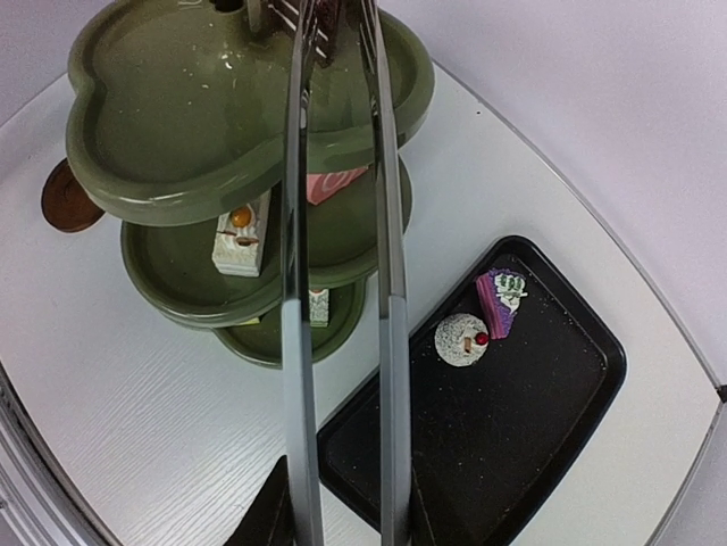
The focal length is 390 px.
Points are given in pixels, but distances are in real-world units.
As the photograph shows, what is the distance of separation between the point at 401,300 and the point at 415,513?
44 mm

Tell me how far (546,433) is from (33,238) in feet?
2.163

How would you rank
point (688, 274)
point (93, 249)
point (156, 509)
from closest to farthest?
point (156, 509) < point (93, 249) < point (688, 274)

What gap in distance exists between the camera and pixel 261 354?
362 mm

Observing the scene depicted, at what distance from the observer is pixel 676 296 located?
0.452 metres

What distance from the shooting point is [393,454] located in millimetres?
69

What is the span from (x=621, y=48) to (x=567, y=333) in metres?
0.338

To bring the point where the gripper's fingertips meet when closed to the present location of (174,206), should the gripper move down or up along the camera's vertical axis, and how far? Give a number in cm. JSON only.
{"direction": "up", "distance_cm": 7.7}

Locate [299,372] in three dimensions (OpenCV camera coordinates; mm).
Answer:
(-10, 18, 71)

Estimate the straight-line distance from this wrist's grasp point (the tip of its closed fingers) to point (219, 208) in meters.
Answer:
0.105

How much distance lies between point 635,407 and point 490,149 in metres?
0.401

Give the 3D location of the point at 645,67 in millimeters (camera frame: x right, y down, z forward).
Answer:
(312, -221, 298)

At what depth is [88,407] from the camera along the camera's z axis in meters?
0.332

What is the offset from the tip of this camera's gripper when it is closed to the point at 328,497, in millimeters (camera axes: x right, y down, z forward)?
(-26, 169, 250)

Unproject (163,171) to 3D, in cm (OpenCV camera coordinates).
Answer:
(-8.1, -4.3, 14.6)

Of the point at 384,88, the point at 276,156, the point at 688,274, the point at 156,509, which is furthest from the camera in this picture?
the point at 688,274

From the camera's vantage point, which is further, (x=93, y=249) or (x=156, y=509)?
(x=93, y=249)

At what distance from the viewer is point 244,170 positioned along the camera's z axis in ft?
0.455

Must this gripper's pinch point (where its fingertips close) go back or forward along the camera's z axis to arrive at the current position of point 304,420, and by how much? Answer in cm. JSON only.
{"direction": "back", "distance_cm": 2.4}

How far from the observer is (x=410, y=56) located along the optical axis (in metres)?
0.173

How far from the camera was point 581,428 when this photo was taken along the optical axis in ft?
1.255

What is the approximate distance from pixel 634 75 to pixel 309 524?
1.588 ft

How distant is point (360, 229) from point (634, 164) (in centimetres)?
38.0

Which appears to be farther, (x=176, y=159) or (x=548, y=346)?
(x=548, y=346)

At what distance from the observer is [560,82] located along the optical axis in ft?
1.317

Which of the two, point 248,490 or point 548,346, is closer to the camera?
point 248,490

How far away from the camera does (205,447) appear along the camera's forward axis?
13.44 inches
